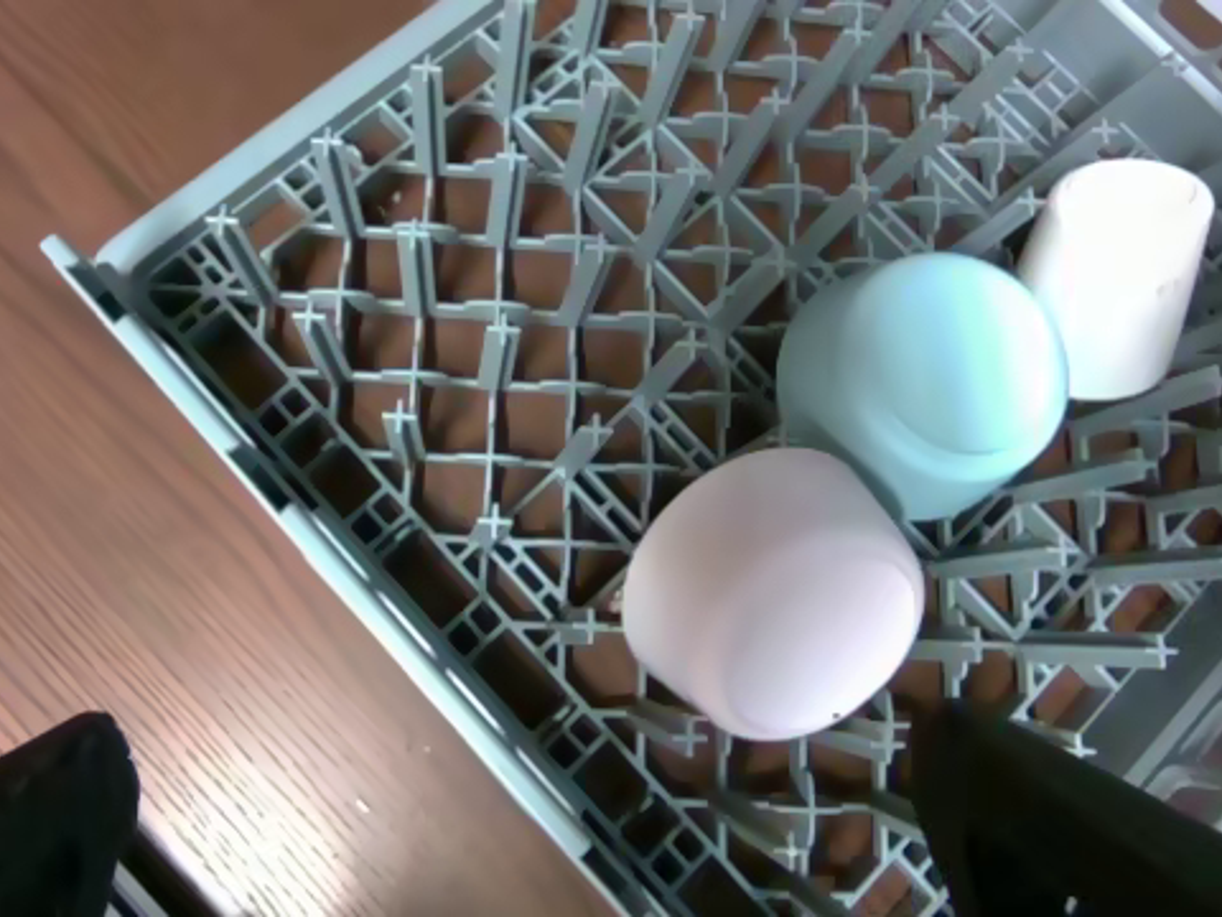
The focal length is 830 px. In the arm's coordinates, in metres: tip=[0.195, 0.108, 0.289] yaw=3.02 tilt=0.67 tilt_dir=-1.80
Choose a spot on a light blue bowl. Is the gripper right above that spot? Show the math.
Light blue bowl: pixel (922, 383)
Where the gripper would land: (456, 674)
Error right in the picture ≈ 0.183 m
Error up in the picture ≈ 0.114 m
Picture right, in the arm's axes = (cos(yaw), sin(yaw)) = (cos(3.02), sin(3.02)) = (-0.993, 0.121)
Picture up, in the arm's axes = (-sin(yaw), cos(yaw)) = (-0.121, -0.993)
Move = error right * picture right + error up * picture up = 0.183 * (-0.993, 0.121) + 0.114 * (-0.121, -0.993) = (-0.196, -0.091) m
Goal = tip + move = (0.195, 0.108) + (-0.196, -0.091) = (-0.001, 0.017) m
Distance to move = sqrt((-0.196)^2 + (-0.091)^2) = 0.216 m
Lined up (within 0.02 m)? 0.216 >= 0.02, so no
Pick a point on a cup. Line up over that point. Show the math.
Cup: pixel (1116, 243)
Where the gripper would land: (456, 674)
Error right in the picture ≈ 0.267 m
Error up in the picture ≈ 0.175 m
Picture right, in the arm's axes = (cos(yaw), sin(yaw)) = (cos(3.02), sin(3.02)) = (-0.993, 0.121)
Picture up, in the arm's axes = (-sin(yaw), cos(yaw)) = (-0.121, -0.993)
Move = error right * picture right + error up * picture up = 0.267 * (-0.993, 0.121) + 0.175 * (-0.121, -0.993) = (-0.286, -0.141) m
Goal = tip + move = (0.195, 0.108) + (-0.286, -0.141) = (-0.091, -0.033) m
Distance to move = sqrt((-0.286)^2 + (-0.141)^2) = 0.319 m
Lined up to begin with (within 0.02 m)? 0.319 >= 0.02, so no
